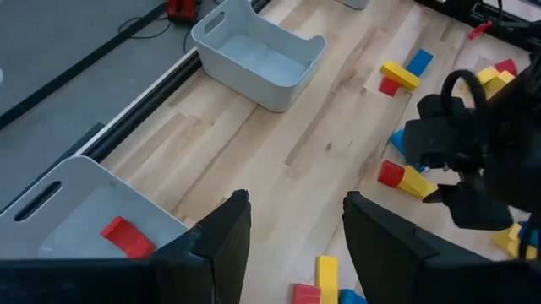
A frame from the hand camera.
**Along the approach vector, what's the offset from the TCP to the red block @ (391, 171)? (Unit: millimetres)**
293 mm

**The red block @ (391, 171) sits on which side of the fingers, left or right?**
right

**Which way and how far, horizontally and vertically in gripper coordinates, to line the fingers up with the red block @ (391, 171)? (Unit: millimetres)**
right: 173 mm / down: 114 mm

